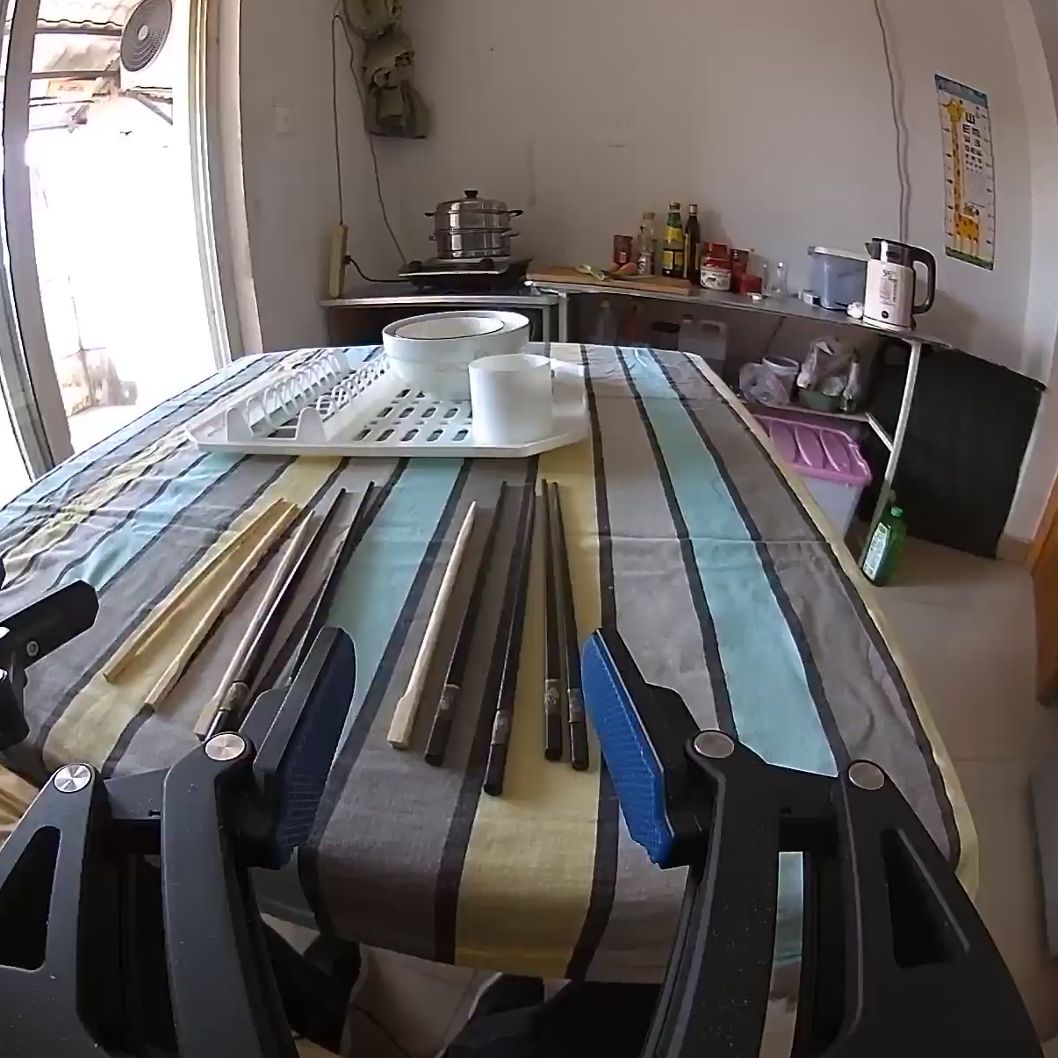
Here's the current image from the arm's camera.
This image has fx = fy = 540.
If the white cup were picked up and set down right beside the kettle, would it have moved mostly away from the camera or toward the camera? away from the camera
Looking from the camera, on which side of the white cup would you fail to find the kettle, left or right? left
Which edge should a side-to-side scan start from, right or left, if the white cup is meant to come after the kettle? right
